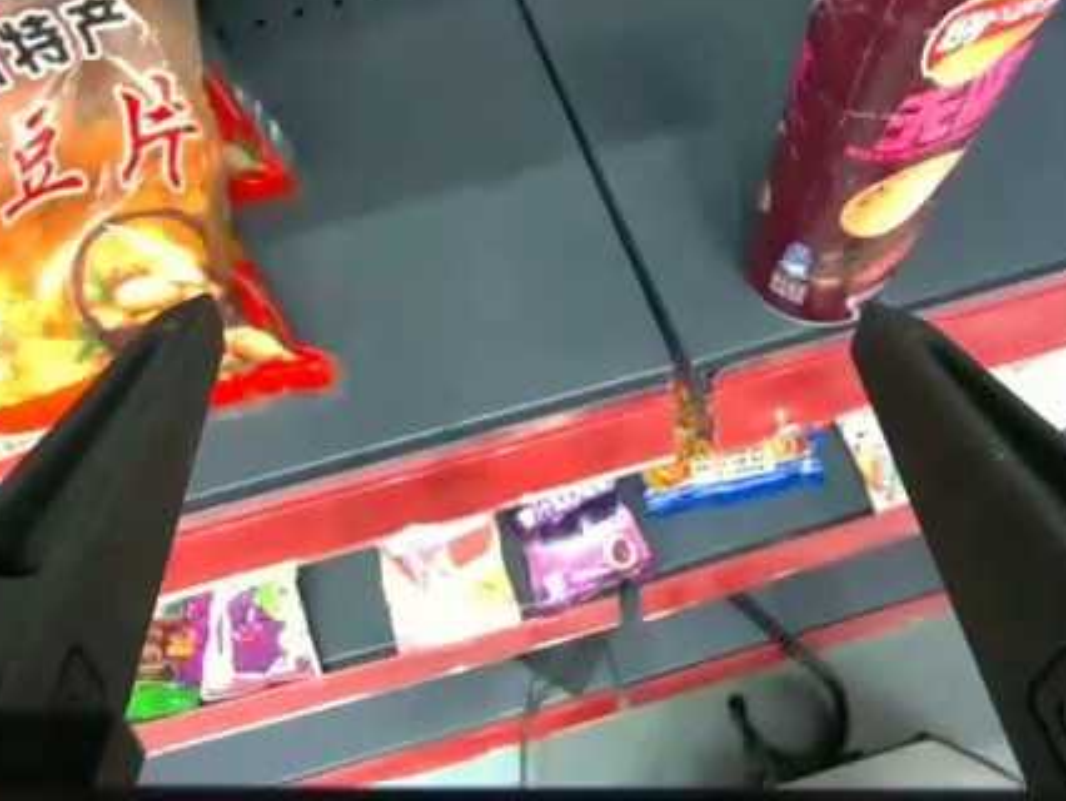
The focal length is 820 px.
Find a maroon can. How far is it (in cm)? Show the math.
Pixel: (912, 103)
Edge pixels: (808, 24), (980, 127)
Size in the image = sqrt((980 - 808)^2 + (127 - 24)^2) = 200 px
Physical size: about 6.9 cm
Depth = focal length * physical size / size in the image = 820 * 6.9 / 200 = 28.3 cm
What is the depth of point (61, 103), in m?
0.336
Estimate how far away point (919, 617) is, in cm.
112.0
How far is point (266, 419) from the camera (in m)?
0.380
